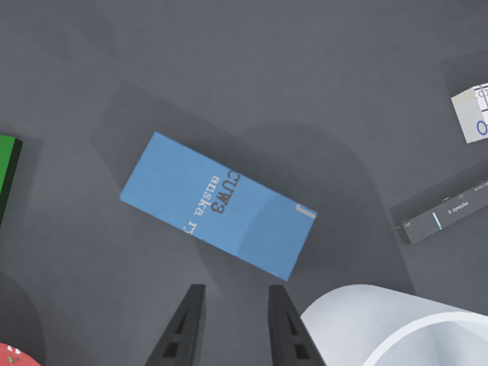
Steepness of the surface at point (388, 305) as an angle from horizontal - 89 deg
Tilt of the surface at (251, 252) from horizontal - 0 deg
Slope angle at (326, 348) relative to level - 89 deg
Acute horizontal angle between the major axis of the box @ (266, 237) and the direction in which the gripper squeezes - 25 deg
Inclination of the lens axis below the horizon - 79 deg
